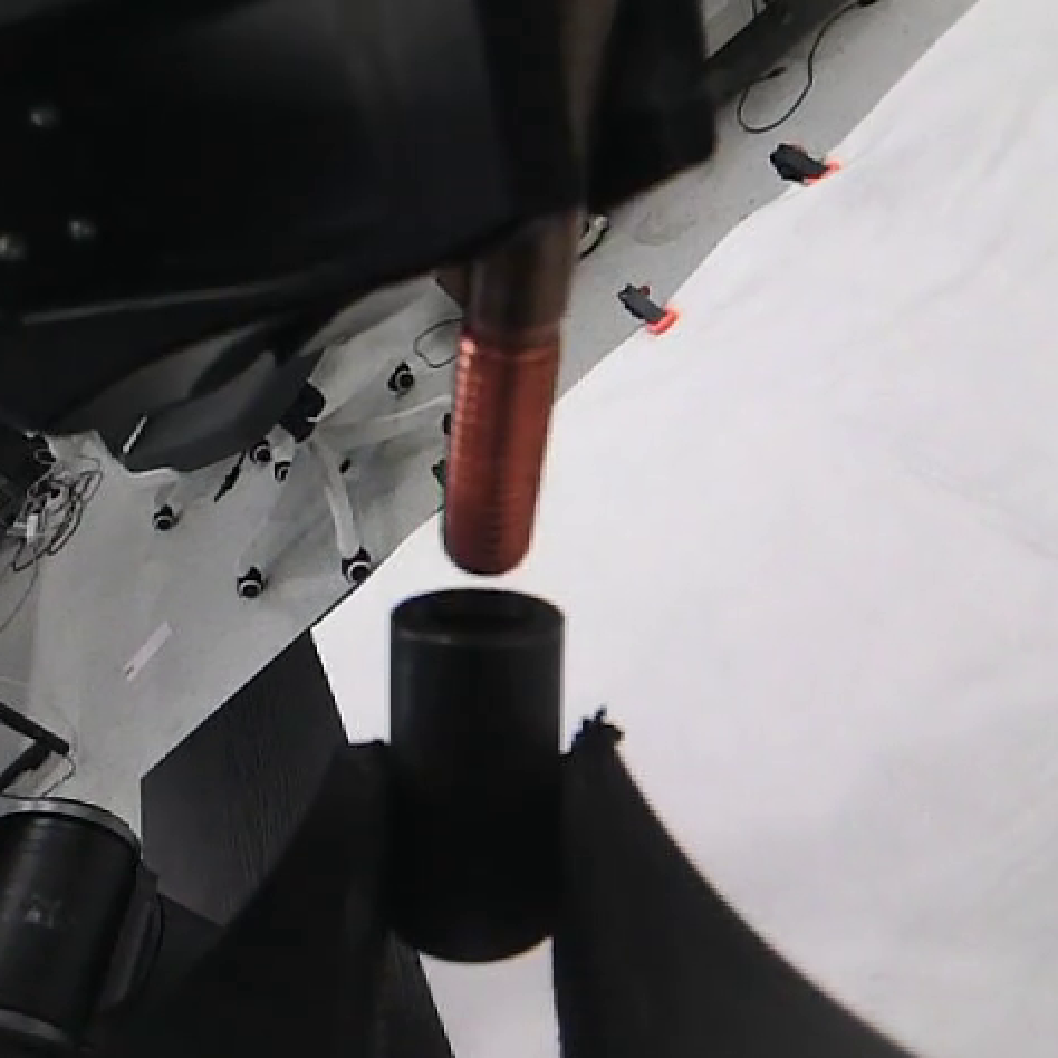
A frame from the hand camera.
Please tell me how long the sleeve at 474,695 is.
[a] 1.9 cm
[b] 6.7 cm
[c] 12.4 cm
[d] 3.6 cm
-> [d]
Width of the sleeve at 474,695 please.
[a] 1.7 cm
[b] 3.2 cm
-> [a]
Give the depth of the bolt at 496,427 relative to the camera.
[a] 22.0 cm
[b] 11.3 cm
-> [b]
